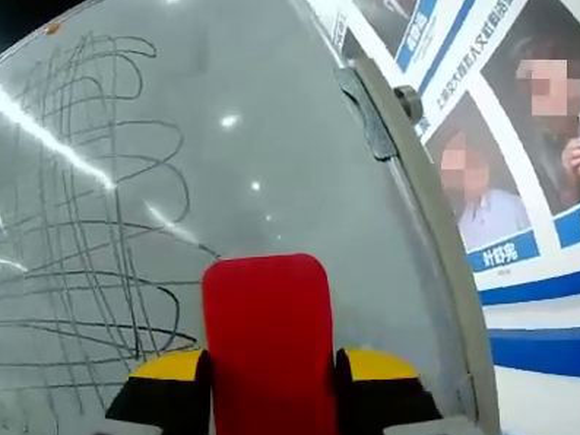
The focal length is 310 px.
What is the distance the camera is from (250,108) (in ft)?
0.746

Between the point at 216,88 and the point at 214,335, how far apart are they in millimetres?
203

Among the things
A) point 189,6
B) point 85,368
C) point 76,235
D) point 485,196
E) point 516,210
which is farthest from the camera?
point 485,196

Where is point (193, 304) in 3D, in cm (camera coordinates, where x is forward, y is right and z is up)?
(18.5, -6.1, -5.6)

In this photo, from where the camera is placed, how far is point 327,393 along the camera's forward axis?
9.7 centimetres

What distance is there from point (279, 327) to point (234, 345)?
0.018 metres

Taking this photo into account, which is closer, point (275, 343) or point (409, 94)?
point (275, 343)

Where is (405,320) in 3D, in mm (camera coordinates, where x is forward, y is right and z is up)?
(182, 76, -67)

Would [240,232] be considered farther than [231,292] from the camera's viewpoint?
Yes

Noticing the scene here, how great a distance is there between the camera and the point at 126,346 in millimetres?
175

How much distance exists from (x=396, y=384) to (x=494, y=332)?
434 millimetres

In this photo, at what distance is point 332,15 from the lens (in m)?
0.635

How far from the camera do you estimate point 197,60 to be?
0.245 meters

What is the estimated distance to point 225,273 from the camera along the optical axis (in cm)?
11.0

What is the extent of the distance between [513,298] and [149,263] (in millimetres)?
433

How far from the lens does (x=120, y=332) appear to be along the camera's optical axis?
0.584 feet

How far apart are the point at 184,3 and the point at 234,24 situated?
86 millimetres

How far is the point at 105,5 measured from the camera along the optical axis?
0.291 meters

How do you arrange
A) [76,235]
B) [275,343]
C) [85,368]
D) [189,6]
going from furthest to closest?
[189,6] → [76,235] → [85,368] → [275,343]

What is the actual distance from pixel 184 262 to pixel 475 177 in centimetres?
38.1

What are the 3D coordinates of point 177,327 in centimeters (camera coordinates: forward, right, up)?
(18.0, -7.2, -7.2)

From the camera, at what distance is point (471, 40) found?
28.3 centimetres

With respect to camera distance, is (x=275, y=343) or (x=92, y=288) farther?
(x=92, y=288)
